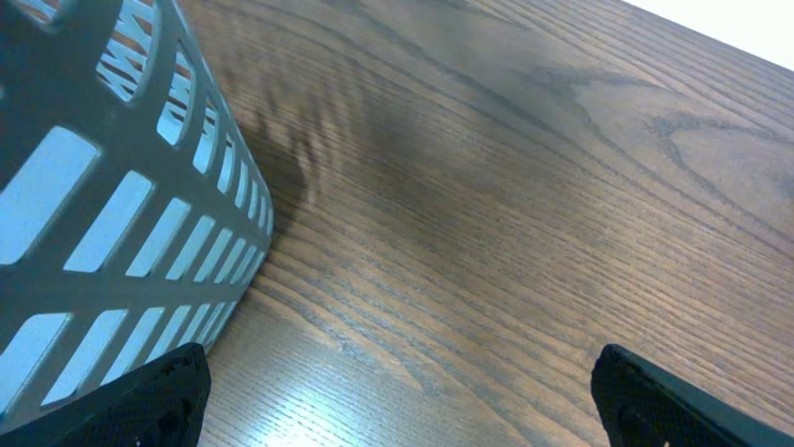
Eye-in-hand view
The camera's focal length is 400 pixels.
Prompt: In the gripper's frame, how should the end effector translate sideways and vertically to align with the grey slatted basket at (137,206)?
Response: left 6.4 centimeters; up 3.3 centimeters

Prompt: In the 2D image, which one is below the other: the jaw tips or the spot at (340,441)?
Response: the spot at (340,441)

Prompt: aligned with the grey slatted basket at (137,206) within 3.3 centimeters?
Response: no

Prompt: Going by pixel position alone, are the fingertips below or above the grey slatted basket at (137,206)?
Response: below

